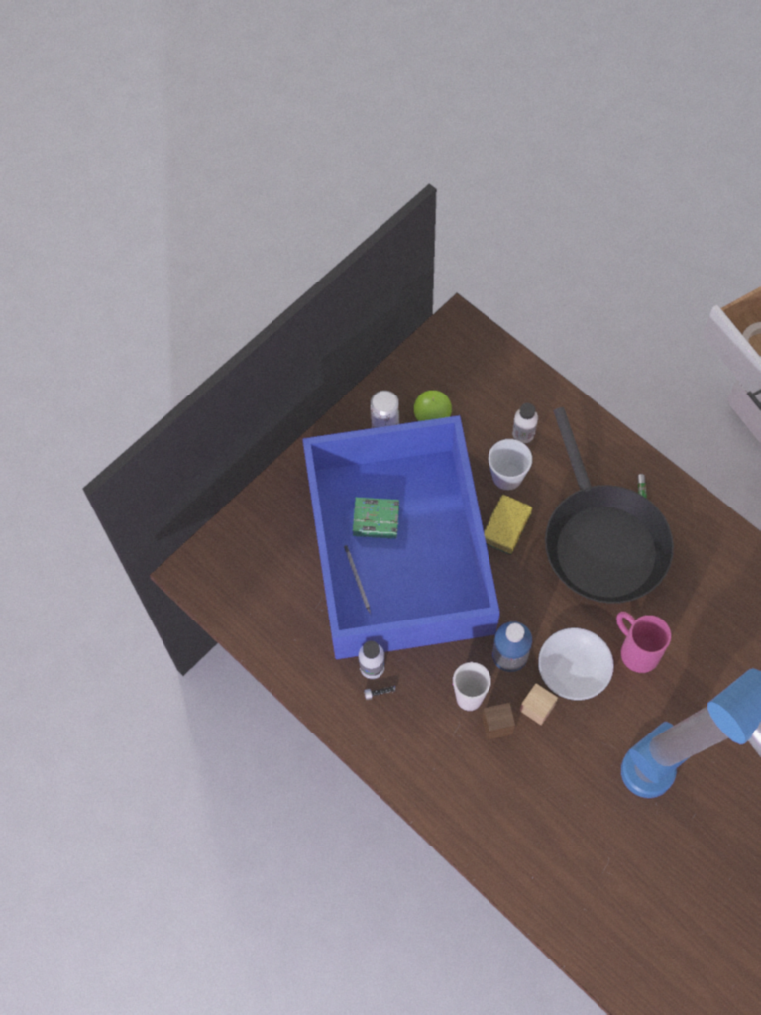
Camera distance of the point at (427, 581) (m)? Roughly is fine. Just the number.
2.6
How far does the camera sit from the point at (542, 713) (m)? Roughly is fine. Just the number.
2.4
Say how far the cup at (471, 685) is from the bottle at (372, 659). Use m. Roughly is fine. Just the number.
0.2
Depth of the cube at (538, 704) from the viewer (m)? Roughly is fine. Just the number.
2.4
